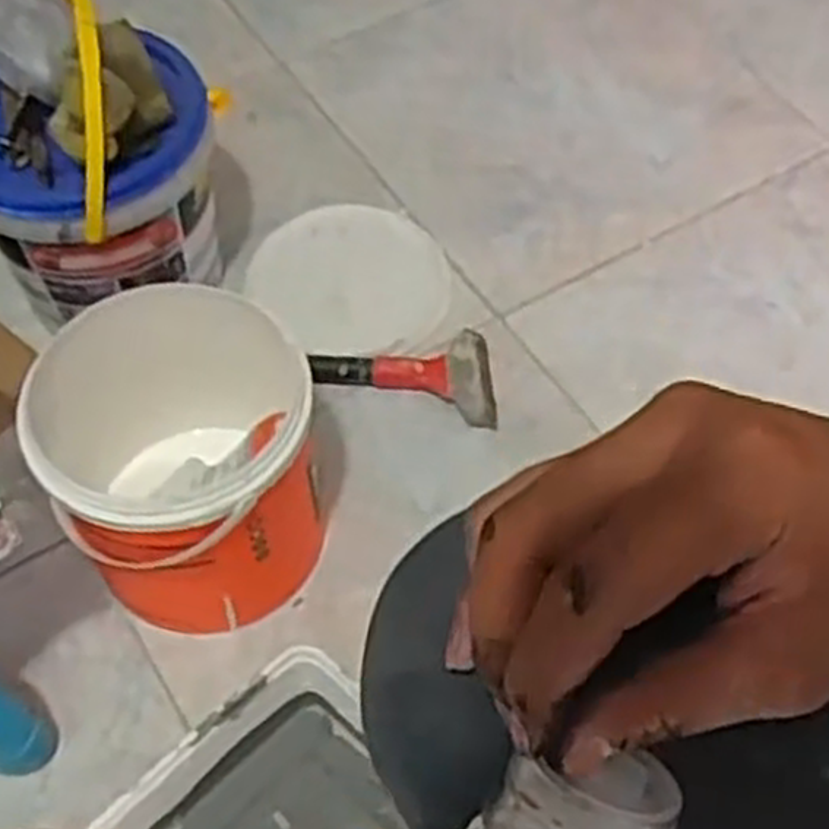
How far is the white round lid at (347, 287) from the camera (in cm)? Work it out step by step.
Edges: (244, 278), (453, 278)
True span ≈ 18.3 cm
Apparent span = 453 - 244 = 209 px
Focal length ≈ 1160 px
Distance = focal length * true span / apparent span = 1160 * 18.3 / 209 = 101.6 cm
